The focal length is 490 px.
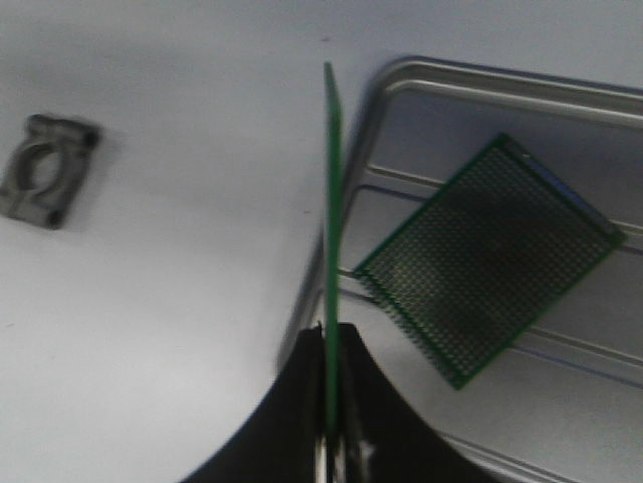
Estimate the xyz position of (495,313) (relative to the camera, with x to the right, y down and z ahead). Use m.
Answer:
(0.066, 0.031, 0.185)

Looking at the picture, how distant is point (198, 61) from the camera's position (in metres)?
0.246

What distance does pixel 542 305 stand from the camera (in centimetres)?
18.1

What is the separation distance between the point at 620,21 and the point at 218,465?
8.55 inches

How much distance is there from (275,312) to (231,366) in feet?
0.097

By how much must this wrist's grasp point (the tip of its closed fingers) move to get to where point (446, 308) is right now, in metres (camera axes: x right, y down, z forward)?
(0.046, -0.002, 0.074)

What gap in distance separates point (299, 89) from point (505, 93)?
8.9cm

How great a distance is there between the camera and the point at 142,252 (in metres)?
0.234

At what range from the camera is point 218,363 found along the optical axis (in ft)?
0.699

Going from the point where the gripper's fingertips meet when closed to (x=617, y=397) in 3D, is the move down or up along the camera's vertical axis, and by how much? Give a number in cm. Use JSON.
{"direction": "down", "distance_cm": 2.5}

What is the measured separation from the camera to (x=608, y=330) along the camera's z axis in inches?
6.88

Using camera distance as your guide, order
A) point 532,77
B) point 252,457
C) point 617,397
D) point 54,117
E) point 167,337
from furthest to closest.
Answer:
point 54,117 → point 167,337 → point 532,77 → point 617,397 → point 252,457

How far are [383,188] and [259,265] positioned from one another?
2.48 inches

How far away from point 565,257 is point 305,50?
0.468ft

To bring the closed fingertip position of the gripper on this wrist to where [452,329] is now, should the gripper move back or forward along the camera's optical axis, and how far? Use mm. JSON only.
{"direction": "forward", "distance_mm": 71}

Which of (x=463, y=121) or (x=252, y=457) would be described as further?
(x=463, y=121)

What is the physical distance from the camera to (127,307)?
23.0 cm

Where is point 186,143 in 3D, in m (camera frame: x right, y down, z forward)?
(-0.064, -0.042, 0.239)

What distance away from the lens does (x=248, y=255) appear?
0.219 meters

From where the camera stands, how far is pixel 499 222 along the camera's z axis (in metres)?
0.191

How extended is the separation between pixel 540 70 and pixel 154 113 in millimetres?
177

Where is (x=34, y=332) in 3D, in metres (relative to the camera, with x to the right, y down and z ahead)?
(-0.137, 0.049, 0.241)

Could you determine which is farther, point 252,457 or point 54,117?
point 54,117

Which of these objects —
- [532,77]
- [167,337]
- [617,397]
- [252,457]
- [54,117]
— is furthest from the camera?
[54,117]

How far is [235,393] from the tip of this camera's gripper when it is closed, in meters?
0.106

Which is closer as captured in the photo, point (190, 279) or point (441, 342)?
point (441, 342)

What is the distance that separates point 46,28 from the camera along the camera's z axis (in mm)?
278
